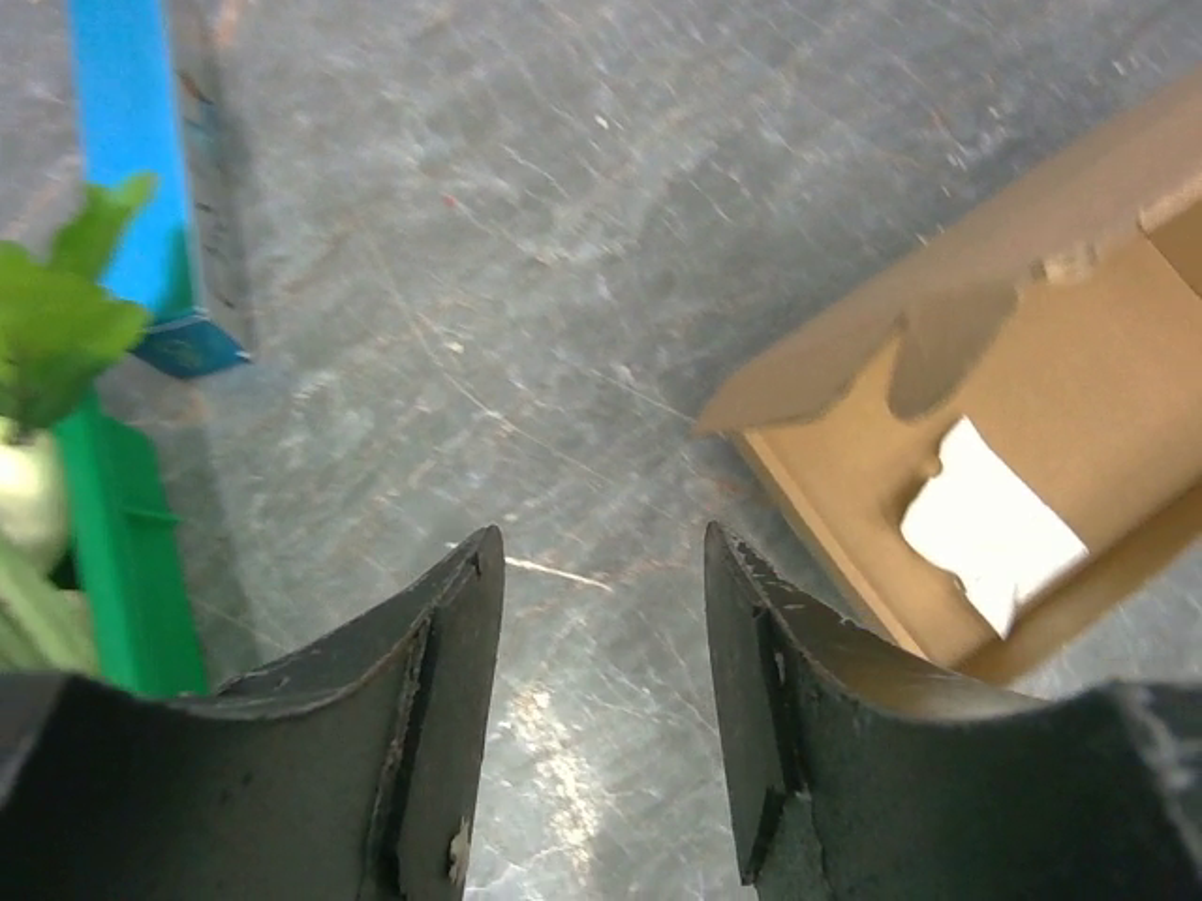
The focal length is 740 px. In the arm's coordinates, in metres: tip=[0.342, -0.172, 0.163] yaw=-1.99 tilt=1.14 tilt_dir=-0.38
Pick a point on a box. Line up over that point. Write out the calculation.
Box: pixel (1045, 320)
Going straight down, the gripper lands at: (635, 600)
Error right in the image ≈ 0.172 m
Error up in the image ≈ 0.113 m
Image right, in the arm's axes = (cos(yaw), sin(yaw)) = (cos(-1.99), sin(-1.99)) = (-0.407, -0.913)
Image up, in the arm's axes = (-sin(yaw), cos(yaw)) = (0.913, -0.407)
Move = error right × image right + error up × image up = 0.172 × (-0.407, -0.913) + 0.113 × (0.913, -0.407) = (0.033, -0.203) m
Target = tip + move = (0.342, -0.172) + (0.033, -0.203) = (0.375, -0.375) m
Length of the move = √(0.033² + (-0.203)²) = 0.206 m
Lined up before the move (within 0.02 m)? 0.206 ≥ 0.02, so no
